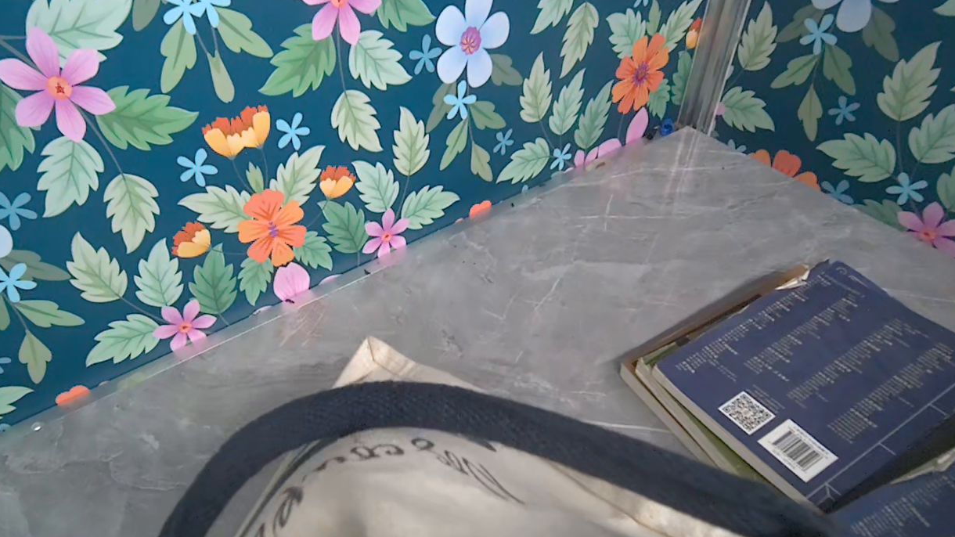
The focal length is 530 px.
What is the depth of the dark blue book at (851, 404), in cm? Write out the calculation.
Physical span: about 15.4 cm
Endpoints: (783, 288), (893, 477)
Apparent span = sqrt((893 - 783)^2 + (477 - 288)^2) = 219 px
Distance = focal length * physical span / apparent span = 530 * 15.4 / 219 = 37.3 cm
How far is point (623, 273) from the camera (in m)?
0.545
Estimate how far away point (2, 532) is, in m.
0.447
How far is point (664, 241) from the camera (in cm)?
57.0
